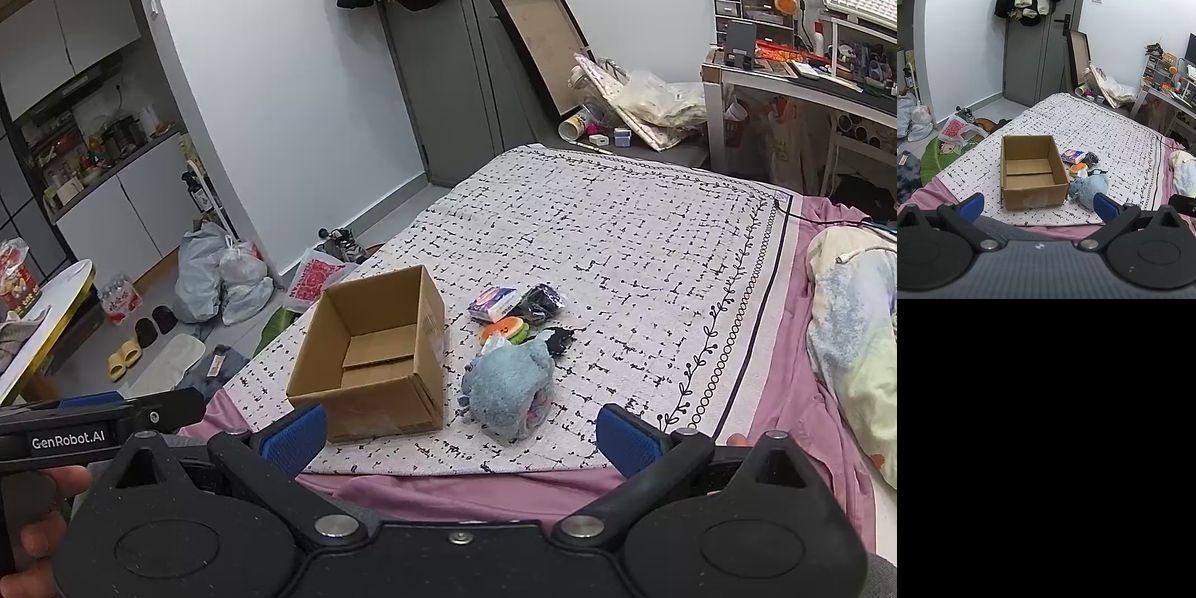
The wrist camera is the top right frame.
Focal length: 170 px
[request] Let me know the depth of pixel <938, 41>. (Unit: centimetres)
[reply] 91.9 cm
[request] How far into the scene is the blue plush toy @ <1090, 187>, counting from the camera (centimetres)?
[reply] 41.4 cm
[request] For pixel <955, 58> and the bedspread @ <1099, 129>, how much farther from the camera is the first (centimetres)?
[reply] 37.8 cm
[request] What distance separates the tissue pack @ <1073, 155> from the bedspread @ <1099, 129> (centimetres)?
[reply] 28.8 cm
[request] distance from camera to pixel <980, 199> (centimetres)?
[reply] 12.3 cm
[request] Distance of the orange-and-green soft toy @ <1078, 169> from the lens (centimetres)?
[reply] 51.4 cm
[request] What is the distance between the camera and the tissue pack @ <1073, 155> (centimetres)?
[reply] 55.3 cm
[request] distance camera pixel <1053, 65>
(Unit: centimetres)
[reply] 146.8 cm
